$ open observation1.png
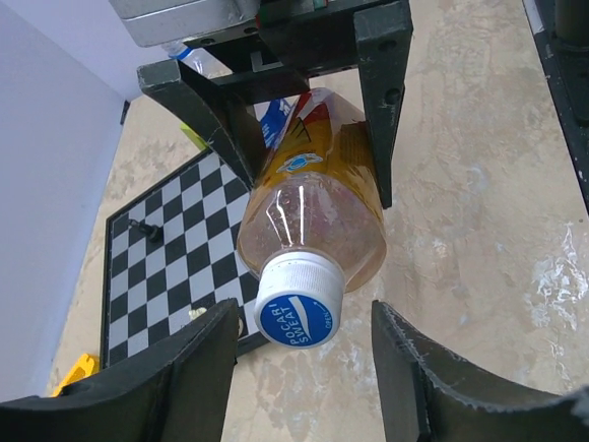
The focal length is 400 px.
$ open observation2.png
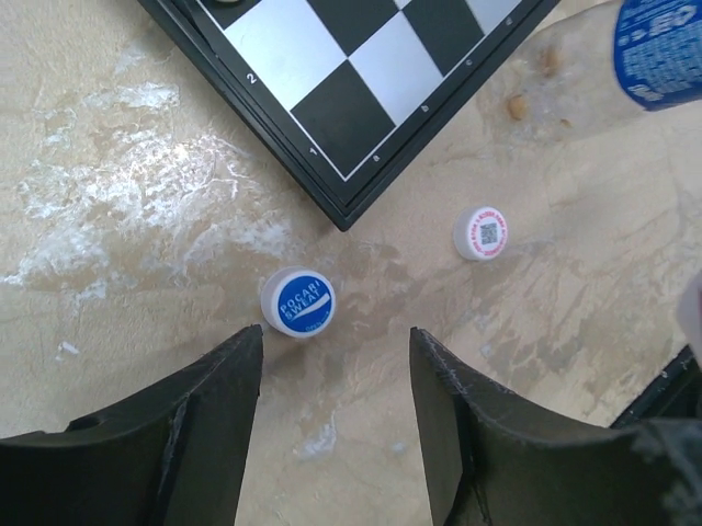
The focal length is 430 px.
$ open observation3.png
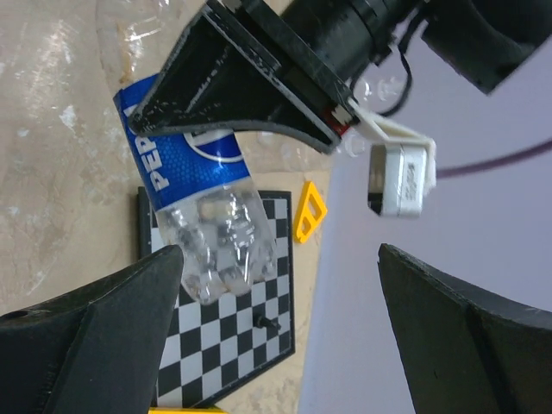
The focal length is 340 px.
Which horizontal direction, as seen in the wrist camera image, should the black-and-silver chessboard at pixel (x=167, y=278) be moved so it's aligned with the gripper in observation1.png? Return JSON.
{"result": "right"}
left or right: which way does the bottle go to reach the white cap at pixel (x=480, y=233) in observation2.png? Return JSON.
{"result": "left"}
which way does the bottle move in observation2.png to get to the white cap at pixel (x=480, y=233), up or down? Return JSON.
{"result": "down"}
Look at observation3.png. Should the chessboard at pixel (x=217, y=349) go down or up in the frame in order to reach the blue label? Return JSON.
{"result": "up"}
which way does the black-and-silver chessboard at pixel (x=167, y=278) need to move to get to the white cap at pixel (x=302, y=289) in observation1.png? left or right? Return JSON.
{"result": "right"}
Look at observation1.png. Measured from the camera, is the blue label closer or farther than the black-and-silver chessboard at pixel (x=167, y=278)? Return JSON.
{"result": "closer"}
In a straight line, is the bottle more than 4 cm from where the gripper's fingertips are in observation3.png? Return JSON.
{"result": true}
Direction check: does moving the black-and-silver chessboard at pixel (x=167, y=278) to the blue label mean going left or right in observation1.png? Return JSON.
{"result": "right"}
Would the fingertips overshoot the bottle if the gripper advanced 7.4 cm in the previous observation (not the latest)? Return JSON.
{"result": false}
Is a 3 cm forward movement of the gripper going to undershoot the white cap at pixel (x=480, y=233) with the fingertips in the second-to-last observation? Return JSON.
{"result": true}
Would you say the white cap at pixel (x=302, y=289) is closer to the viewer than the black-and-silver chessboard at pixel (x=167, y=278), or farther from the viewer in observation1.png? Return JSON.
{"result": "closer"}
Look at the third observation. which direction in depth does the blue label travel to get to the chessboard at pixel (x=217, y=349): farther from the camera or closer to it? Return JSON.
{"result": "farther"}
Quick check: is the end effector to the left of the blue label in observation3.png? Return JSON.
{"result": false}
